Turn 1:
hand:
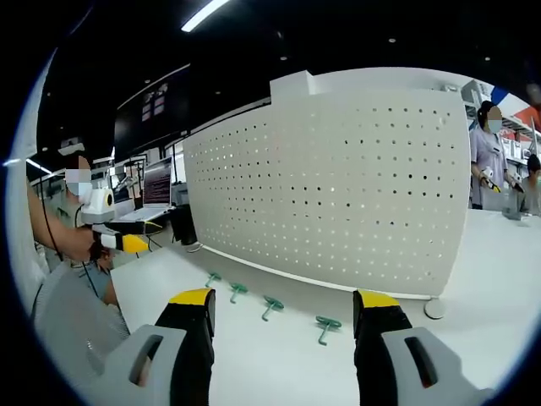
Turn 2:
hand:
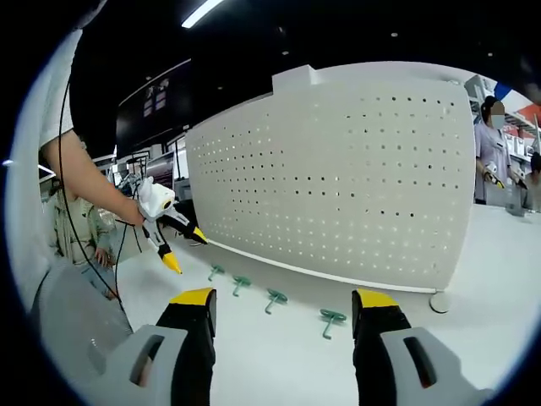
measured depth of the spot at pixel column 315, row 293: 30.6cm.
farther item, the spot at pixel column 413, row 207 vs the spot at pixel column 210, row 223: The spot at pixel column 210, row 223.
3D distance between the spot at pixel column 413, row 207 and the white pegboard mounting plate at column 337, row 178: 13.8cm.
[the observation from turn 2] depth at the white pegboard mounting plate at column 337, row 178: 28.5cm.
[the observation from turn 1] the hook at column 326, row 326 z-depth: 23.6cm.
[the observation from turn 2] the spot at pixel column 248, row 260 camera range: 44.6cm.
